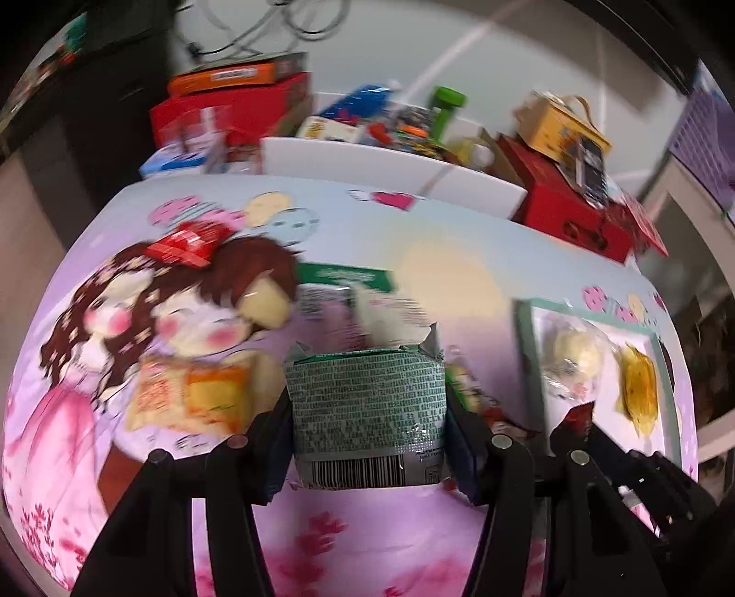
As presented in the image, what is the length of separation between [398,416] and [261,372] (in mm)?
142

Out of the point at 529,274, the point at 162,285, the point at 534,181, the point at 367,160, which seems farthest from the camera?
the point at 534,181

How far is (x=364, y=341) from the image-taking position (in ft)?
0.60

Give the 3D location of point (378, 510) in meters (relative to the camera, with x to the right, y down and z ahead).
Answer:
(0.009, 0.136, 0.164)

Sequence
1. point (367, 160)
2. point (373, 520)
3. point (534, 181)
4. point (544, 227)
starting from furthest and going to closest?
point (544, 227), point (534, 181), point (367, 160), point (373, 520)

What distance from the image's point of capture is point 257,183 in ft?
1.08

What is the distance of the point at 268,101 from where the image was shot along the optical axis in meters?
0.37

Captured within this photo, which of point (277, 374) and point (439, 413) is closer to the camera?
point (439, 413)

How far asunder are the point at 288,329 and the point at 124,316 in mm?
171

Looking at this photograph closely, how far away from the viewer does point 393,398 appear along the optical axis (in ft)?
0.32

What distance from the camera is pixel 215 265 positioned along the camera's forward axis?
24.8cm

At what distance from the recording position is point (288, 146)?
346mm

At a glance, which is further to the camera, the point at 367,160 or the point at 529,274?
the point at 367,160

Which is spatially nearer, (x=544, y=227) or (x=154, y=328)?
(x=154, y=328)

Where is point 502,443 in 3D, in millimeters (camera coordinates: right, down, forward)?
(41, 38, 72)

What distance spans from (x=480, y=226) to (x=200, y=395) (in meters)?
0.37

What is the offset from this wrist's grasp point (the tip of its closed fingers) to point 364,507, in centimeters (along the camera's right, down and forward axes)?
(-0.1, 9.8, 3.3)

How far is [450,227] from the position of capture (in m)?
0.33

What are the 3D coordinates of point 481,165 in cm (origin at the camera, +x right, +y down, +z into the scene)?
(20.2, -26.4, 41.4)

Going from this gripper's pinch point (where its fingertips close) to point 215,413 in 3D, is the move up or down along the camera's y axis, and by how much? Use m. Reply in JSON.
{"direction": "down", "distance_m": 0.028}

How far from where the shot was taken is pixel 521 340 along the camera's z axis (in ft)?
0.84

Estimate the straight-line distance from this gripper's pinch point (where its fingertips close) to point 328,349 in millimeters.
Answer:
68

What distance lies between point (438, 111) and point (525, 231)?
1.169 ft

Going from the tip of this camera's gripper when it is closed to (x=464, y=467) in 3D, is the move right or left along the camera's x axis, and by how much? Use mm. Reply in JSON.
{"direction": "right", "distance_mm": 30}

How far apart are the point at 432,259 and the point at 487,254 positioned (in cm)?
8.1

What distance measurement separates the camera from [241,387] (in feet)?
0.57

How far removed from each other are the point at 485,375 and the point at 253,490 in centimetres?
21.8
